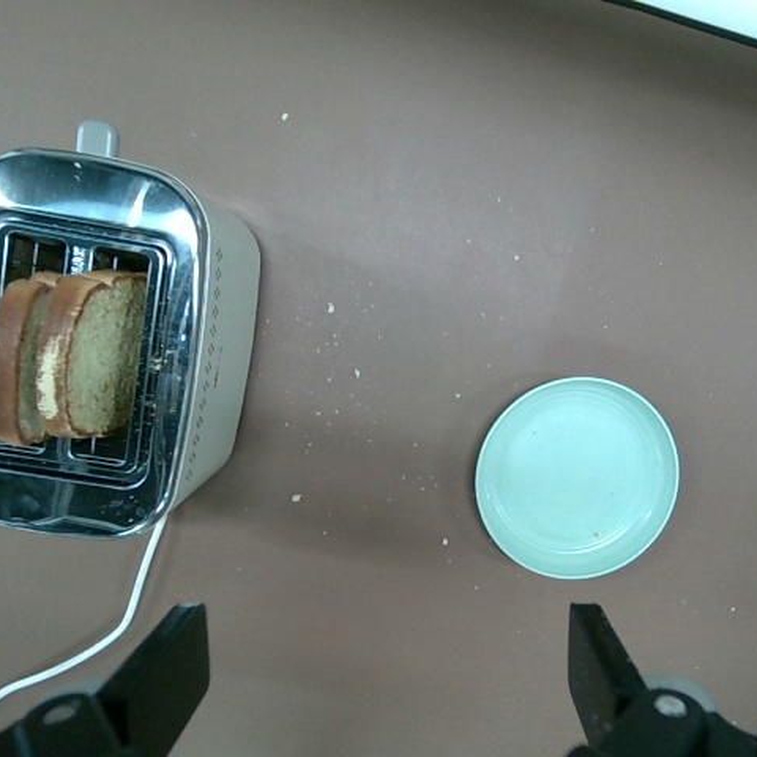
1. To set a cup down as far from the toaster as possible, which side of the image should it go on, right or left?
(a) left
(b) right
b
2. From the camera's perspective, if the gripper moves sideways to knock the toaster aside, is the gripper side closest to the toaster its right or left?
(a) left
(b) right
a
